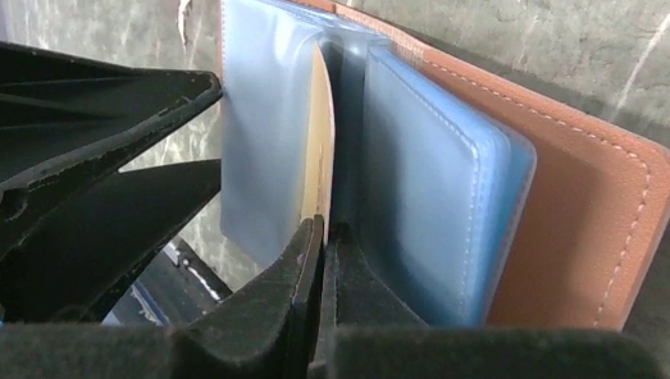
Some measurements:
**Checking: how far is the point at column 356, row 224 from my camera right now in inches?**
Approximately 5.9 inches

**Am I right that the point at column 550, row 278 is closer to the camera than the point at column 250, row 94, or not?**
Yes

**Give me the range from the camera to the point at column 564, row 196. [inches]**
Approximately 4.1 inches

**Which is nearest the camera out of the point at column 632, row 197 and the point at column 109, row 144?**
The point at column 632, row 197

